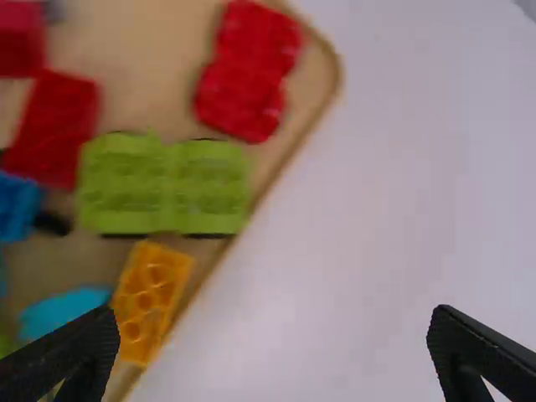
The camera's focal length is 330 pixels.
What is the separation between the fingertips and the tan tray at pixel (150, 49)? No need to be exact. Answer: Approximately 8 inches.
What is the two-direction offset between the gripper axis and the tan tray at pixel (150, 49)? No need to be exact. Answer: 3 inches to the left and 3 inches up.
